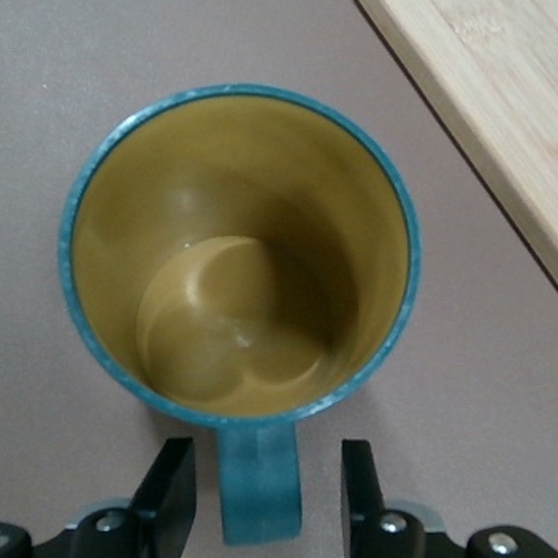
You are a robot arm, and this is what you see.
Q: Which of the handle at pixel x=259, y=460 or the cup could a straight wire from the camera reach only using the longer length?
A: The cup
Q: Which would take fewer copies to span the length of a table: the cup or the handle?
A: The cup
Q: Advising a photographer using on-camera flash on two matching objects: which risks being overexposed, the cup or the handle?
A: The handle
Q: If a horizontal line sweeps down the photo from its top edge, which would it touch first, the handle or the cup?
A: The cup
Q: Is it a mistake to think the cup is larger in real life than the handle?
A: No
